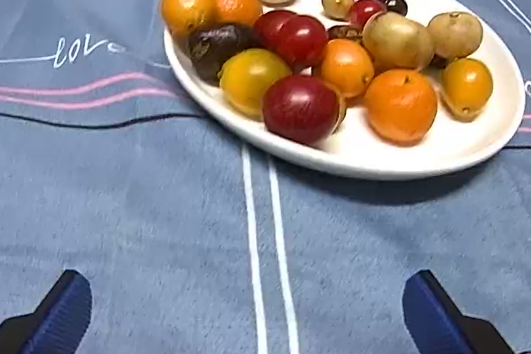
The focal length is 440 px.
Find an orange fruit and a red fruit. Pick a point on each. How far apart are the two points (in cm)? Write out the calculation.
Orange fruit: pixel (400, 99), depth ≈ 23.4 cm
Red fruit: pixel (298, 106), depth ≈ 20.9 cm
Difference across the image ≈ 6.2 cm
Depth difference = 23.4 - 20.9 = 2.5 cm
Total distance = √(difference across the image² + depth difference²) = √(6.2² + 2.5²) = 6.7 cm
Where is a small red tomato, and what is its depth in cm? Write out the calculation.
Pixel: (302, 38)
Edge pixels: (283, 24), (321, 59)
Apparent size = √((321 - 283)² + (59 - 24)²) = 52 px
Real size ≈ 3.1 cm
Distance from the camera = focal length × real size / apparent size = 440 × 3.1 / 52 = 26.2 cm
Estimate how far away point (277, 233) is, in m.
0.211
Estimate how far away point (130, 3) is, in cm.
35.4
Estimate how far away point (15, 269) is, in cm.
18.7
